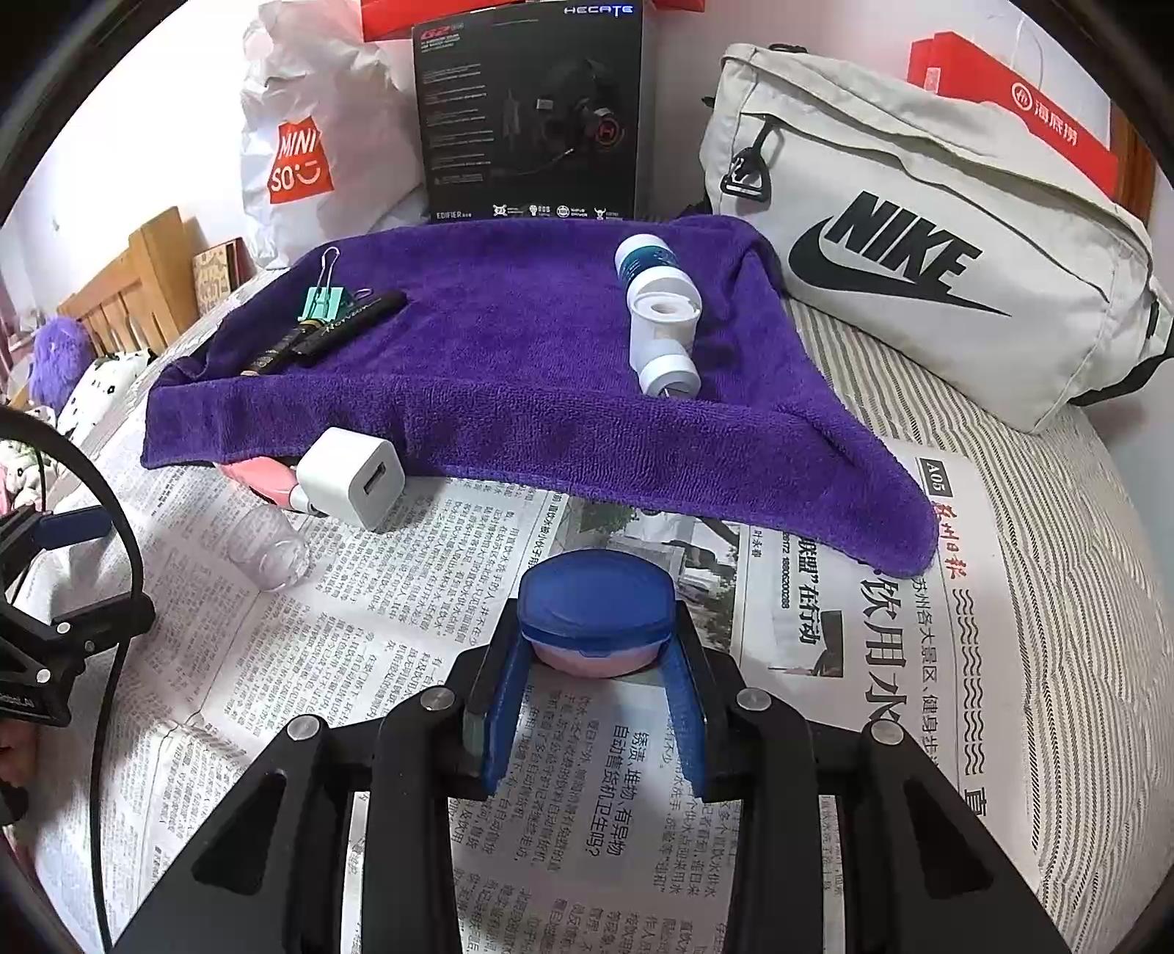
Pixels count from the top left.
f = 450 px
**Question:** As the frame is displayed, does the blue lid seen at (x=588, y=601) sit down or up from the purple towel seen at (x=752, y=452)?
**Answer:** down

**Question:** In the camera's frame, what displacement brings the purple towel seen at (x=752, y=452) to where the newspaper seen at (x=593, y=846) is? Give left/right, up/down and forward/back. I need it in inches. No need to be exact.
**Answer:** left 2 inches, down 4 inches, back 2 inches

